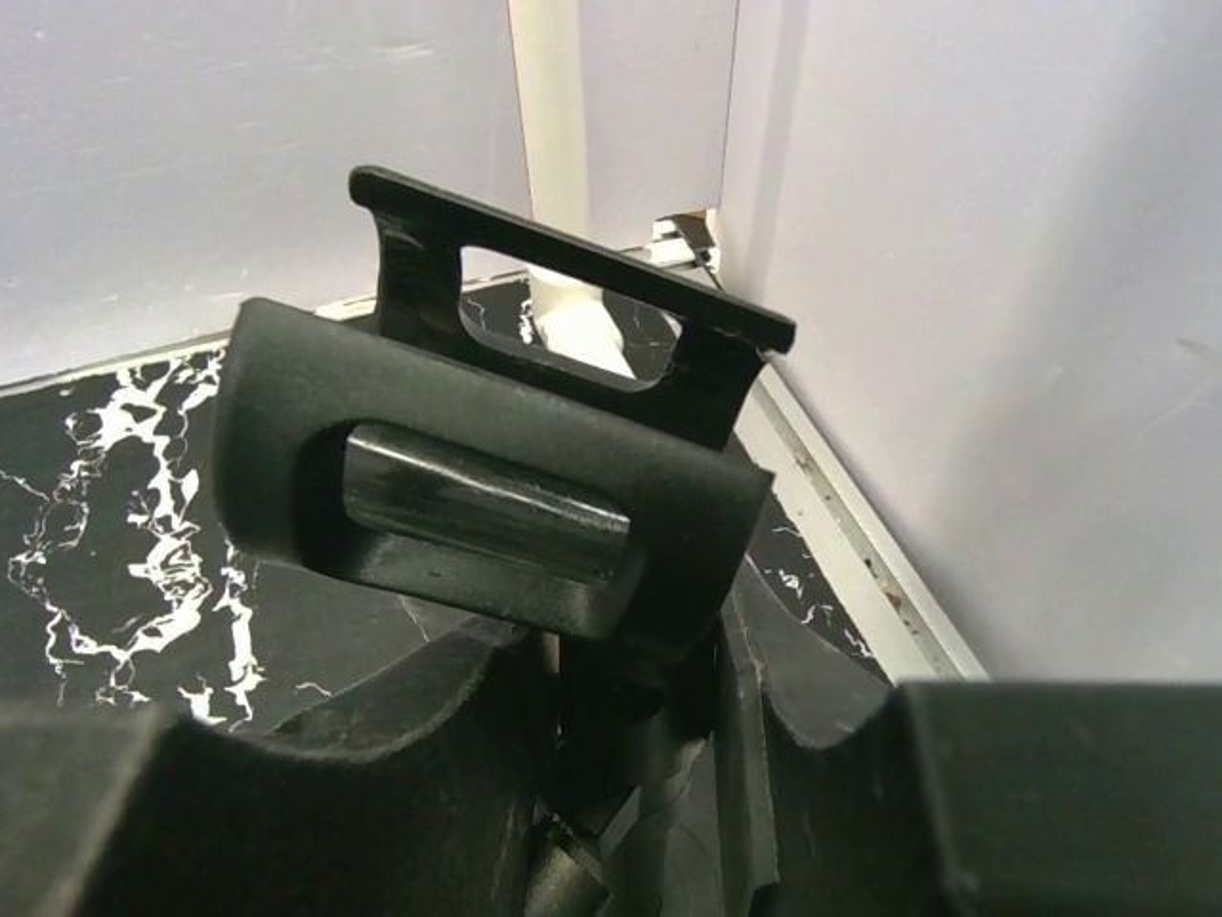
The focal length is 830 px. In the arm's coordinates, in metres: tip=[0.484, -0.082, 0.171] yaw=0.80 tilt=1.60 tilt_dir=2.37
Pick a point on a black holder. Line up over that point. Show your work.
Black holder: pixel (499, 478)
Going straight down, the gripper lands at: (633, 842)
Error right in the picture ≈ -0.013 m
Error up in the picture ≈ -0.037 m, ignoring height (the point only appears above the landing spot because of the viewpoint)
Picture right, in the arm's axes = (cos(yaw), sin(yaw)) = (cos(0.80), sin(0.80)) = (0.697, 0.717)
Picture up, in the arm's axes = (-sin(yaw), cos(yaw)) = (-0.717, 0.697)
Move = error right × picture right + error up × picture up = -0.013 × (0.697, 0.717) + (-0.037) × (-0.717, 0.697) = (0.017, -0.035) m
Goal = tip + move = (0.484, -0.082) + (0.017, -0.035) = (0.501, -0.117) m
Length of the move = √(0.017² + (-0.035)²) = 0.039 m
Already lined up (within 0.02 m)? 0.039 ≥ 0.02, so no
